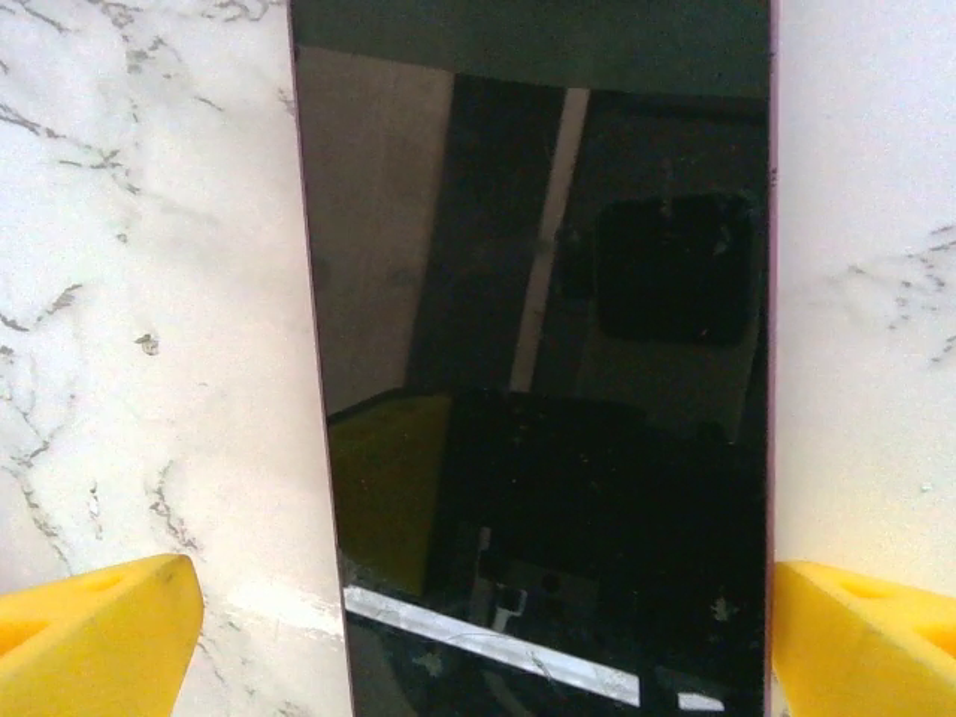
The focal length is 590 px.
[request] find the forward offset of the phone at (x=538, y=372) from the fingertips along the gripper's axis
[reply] Roughly 0.009 m
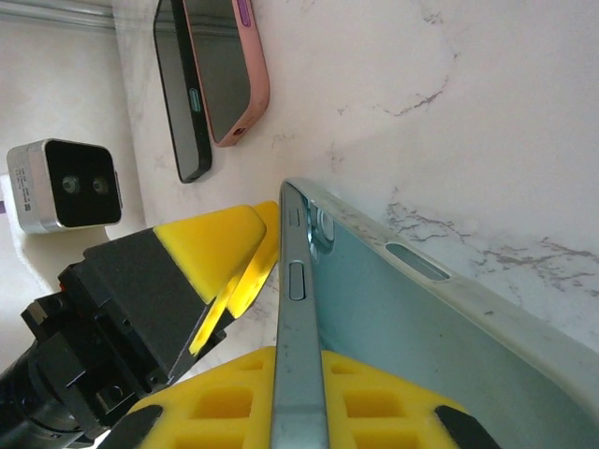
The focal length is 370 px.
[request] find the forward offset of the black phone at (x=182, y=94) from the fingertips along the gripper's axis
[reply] Roughly 0.236 m
